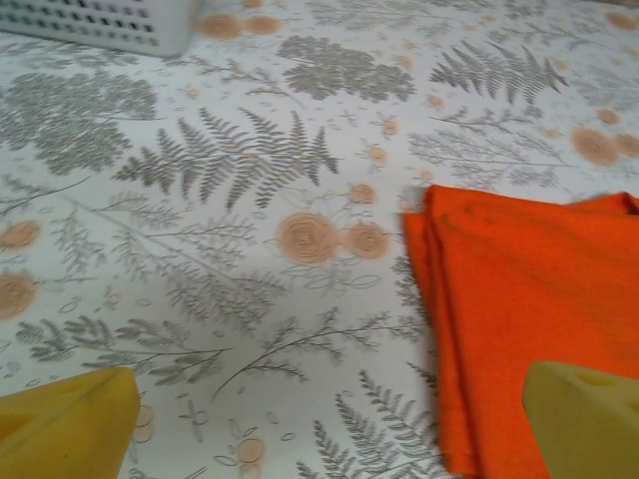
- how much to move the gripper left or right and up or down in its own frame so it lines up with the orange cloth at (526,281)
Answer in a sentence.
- It's 13.0 cm right and 6.2 cm down.
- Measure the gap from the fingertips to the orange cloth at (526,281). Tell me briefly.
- Around 20.4 cm to the orange cloth at (526,281).
